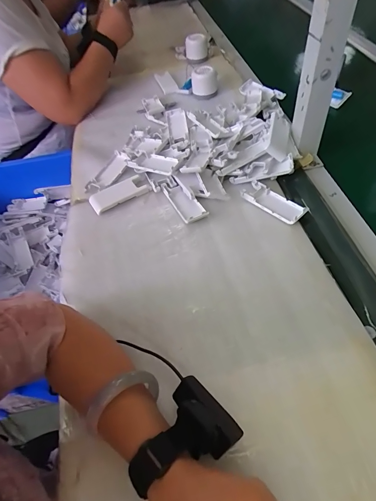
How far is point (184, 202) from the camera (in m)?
0.501
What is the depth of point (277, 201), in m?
0.486
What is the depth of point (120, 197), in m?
0.517
